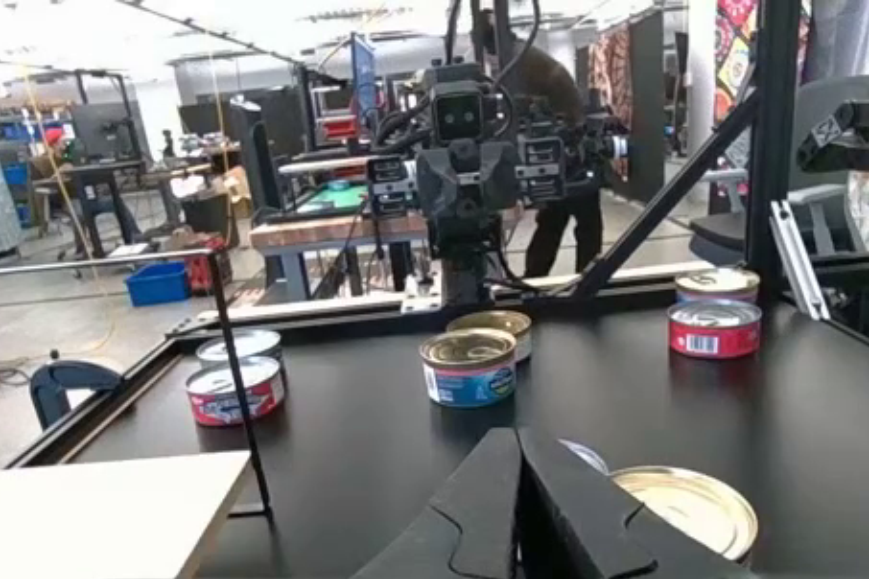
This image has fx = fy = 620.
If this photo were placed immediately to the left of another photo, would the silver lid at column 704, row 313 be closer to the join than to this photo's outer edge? Yes.
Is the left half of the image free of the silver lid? Yes.
